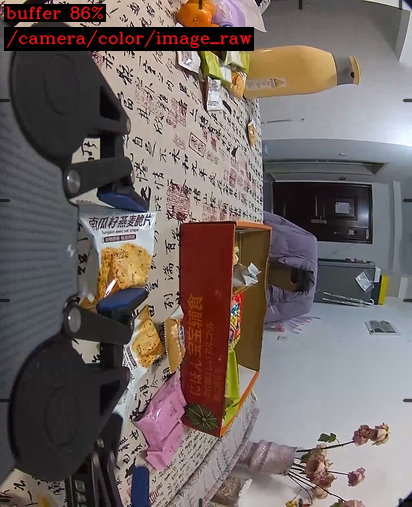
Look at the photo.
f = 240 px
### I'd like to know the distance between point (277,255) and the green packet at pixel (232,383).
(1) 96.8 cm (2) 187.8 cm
(1)

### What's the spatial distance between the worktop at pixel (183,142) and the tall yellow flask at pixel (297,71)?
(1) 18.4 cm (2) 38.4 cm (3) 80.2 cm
(2)

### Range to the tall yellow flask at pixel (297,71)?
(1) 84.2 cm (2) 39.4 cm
(2)

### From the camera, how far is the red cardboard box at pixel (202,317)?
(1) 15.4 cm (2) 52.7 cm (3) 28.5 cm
(3)

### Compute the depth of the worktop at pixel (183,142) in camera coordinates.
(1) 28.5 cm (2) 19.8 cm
(1)

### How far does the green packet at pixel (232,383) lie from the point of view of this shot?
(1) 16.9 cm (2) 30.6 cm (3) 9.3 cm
(2)

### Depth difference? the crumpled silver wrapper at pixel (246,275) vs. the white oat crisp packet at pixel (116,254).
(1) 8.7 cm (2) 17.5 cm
(2)

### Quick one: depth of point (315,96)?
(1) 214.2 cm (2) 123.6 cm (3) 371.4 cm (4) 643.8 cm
(1)

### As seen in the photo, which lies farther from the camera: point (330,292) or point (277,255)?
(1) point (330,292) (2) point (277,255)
(1)

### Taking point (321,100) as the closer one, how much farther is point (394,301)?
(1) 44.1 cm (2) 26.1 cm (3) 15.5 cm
(1)

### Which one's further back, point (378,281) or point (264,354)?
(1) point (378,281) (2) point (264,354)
(1)

